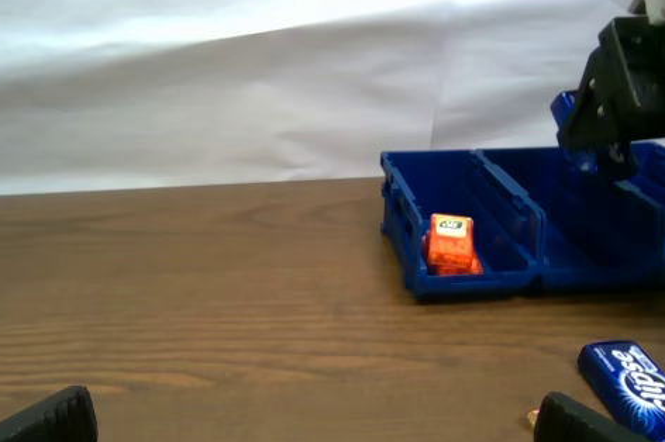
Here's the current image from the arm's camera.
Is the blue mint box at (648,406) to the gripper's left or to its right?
Hmm, right.

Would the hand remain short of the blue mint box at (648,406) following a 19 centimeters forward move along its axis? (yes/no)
no

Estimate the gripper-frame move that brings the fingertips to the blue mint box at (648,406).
Go 19.5 centimeters right, 12.8 centimeters down and 14.1 centimeters forward.

